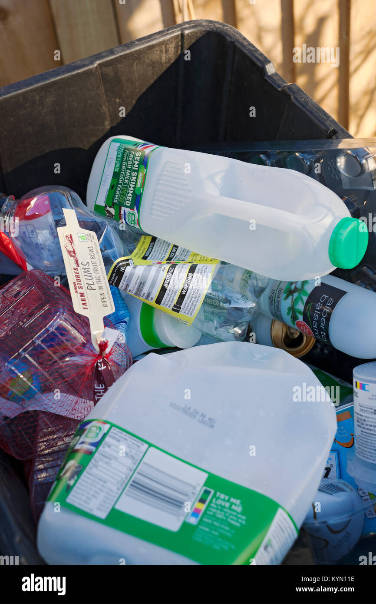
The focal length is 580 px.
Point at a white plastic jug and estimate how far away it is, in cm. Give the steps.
Position in the image: (192, 462)
Endpoints: (38, 535), (330, 402)
Apparent size = √((330 − 38)² + (535 − 402)²) = 321 px
True size ≈ 19.7 cm
Depth = focal length × true size / apparent size = 580 × 19.7 / 321 = 35.6 cm
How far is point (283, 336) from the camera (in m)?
0.549
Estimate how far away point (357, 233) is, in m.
0.443
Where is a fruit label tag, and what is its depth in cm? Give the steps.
Position in the image: (85, 274)
Endpoints: (69, 210), (107, 351)
Apparent size = √((107 − 69)² + (351 − 210)²) = 146 px
True size ≈ 11.2 cm
Depth = focal length × true size / apparent size = 580 × 11.2 / 146 = 44.5 cm
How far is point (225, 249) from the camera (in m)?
0.511
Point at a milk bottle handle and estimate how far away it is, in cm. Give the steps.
Position in the image: (257, 214)
Endpoints: (205, 201), (308, 224)
Apparent size = √((308 − 205)² + (224 − 201)²) = 106 px
True size ≈ 8.6 cm
Depth = focal length × true size / apparent size = 580 × 8.6 / 106 = 47.1 cm
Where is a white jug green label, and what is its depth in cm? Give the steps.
Position in the image: (169, 499)
Endpoints: (66, 459), (289, 546)
Apparent size = √((289 − 66)² + (546 − 459)²) = 239 px
True size ≈ 14.1 cm
Depth = focal length × true size / apparent size = 580 × 14.1 / 239 = 34.2 cm
